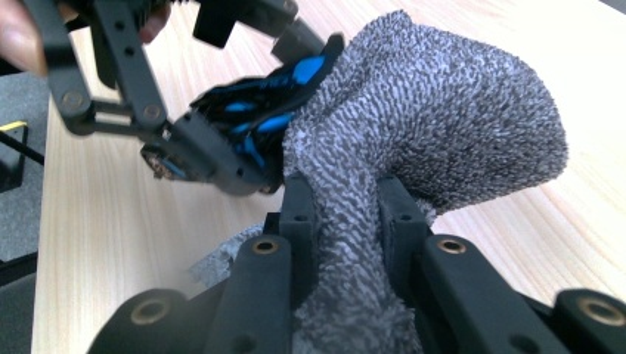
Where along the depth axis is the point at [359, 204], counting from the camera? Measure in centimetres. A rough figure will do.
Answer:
9 centimetres.
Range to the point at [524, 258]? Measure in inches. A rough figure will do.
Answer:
8 inches.
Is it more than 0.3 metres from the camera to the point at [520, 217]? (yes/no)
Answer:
No.
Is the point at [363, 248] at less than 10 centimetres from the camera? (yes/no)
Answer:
Yes.
